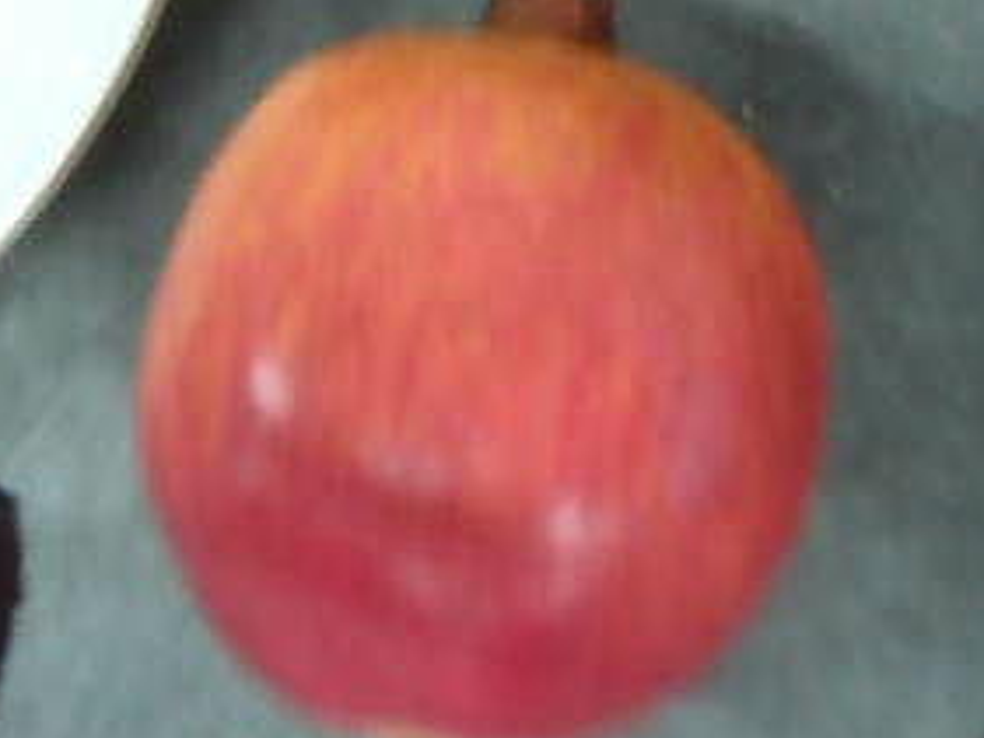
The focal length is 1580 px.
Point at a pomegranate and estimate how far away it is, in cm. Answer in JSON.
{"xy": [484, 362], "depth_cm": 14.4}
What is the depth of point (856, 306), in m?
0.212
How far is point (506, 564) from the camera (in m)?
0.144
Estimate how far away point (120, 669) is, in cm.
22.0
